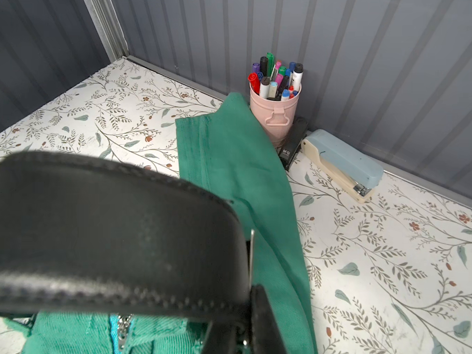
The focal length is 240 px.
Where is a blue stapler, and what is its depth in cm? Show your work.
Pixel: (350, 167)
Opposite edges: (311, 133), (374, 187)
Apparent size = sqrt((374 - 311)**2 + (187 - 133)**2) = 83 px
Real size ~ 13.9 cm
Distance = focal length * real size / apparent size = 240 * 13.9 / 83 = 40.2 cm
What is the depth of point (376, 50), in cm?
37.2
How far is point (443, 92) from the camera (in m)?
0.363
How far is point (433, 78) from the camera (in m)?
0.357
